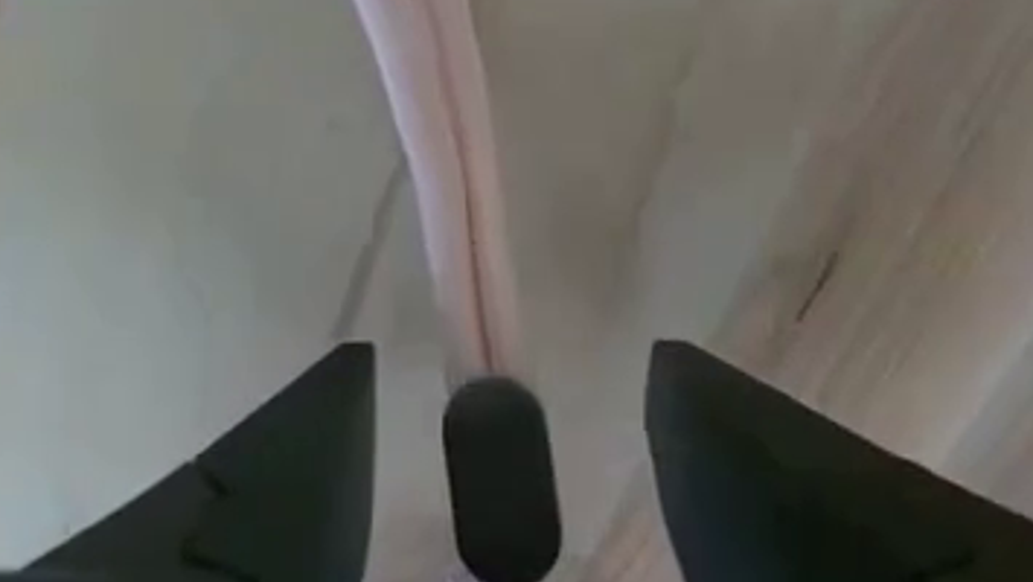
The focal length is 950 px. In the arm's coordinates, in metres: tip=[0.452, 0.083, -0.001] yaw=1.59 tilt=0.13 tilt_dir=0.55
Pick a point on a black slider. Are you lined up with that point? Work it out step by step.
Black slider: at (501, 478)
Where the gripper would land: (514, 377)
Error right in the image ≈ -0.002 m
Error up in the image ≈ -0.007 m
Image right, in the arm's axes = (cos(yaw), sin(yaw)) = (cos(1.59), sin(1.59)) = (-0.019, 1.000)
Image up, in the arm's axes = (-sin(yaw), cos(yaw)) = (-1.000, -0.019)
Move = error right × image right + error up × image up = -0.002 × (-0.019, 1.000) + (-0.007) × (-1.000, -0.019) = (0.007, -0.002) m
Target = tip + move = (0.452, 0.083) + (0.007, -0.002) = (0.459, 0.081) m
Length of the move = √(0.007² + (-0.002)²) = 0.007 m
Lined up (within 0.02 m)? 0.007 < 0.02, so yes
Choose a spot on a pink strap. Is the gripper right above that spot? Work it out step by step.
Pink strap: at (397, 33)
Where the gripper would land: (514, 377)
Error right in the image ≈ -0.013 m
Error up in the image ≈ 0.039 m
Image right, in the arm's axes = (cos(yaw), sin(yaw)) = (cos(1.59), sin(1.59)) = (-0.019, 1.000)
Image up, in the arm's axes = (-sin(yaw), cos(yaw)) = (-1.000, -0.019)
Move = error right × image right + error up × image up = -0.013 × (-0.019, 1.000) + 0.039 × (-1.000, -0.019) = (-0.039, -0.014) m
Target = tip + move = (0.452, 0.083) + (-0.039, -0.014) = (0.413, 0.069) m
Length of the move = √((-0.039)² + (-0.014)²) = 0.041 m
Lined up (within 0.02 m)? 0.041 ≥ 0.02, so no
